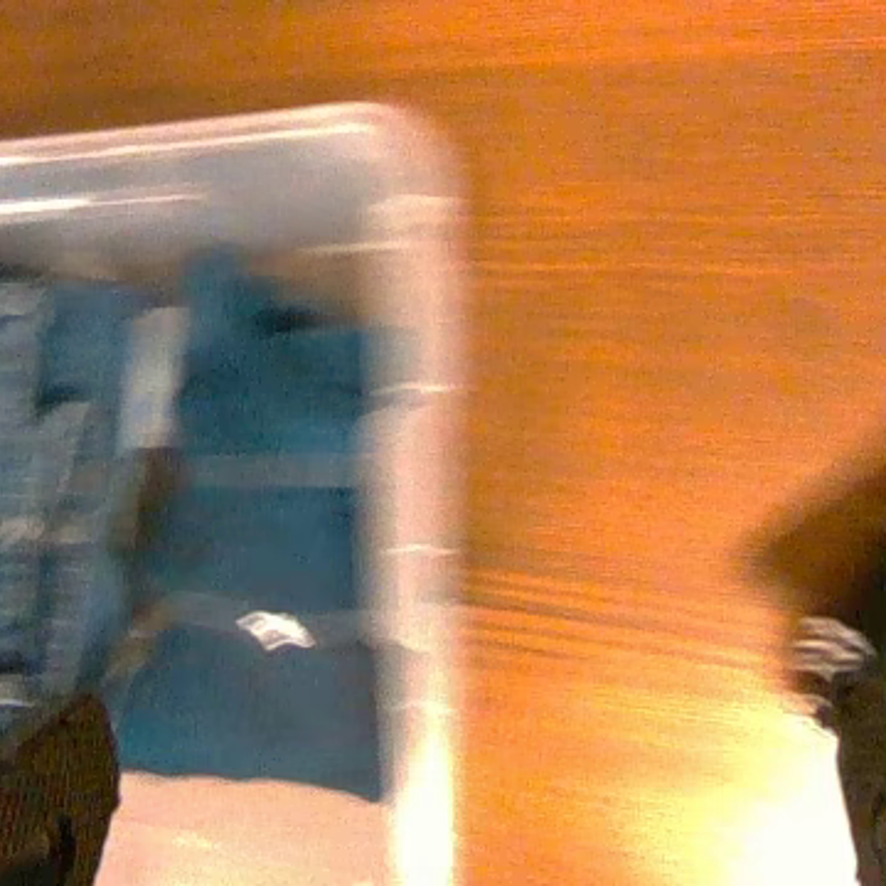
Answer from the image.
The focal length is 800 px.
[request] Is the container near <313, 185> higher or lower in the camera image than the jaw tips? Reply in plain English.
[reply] The container near <313, 185> is higher in the camera image.
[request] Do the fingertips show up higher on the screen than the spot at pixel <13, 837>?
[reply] Yes.
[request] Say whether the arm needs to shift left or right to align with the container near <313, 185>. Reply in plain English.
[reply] Aligning the TCP with the container near <313, 185> requires a shift to the left.
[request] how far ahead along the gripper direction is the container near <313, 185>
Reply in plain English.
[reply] The forward distance from the fingertips along the gripper's pointing direction to the container near <313, 185> is 23.8 cm.
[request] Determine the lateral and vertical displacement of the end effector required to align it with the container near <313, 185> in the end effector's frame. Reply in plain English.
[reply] The alignment correction needed for the container near <313, 185> in the gripper frame is 4.9 cm left and 3.4 cm up.
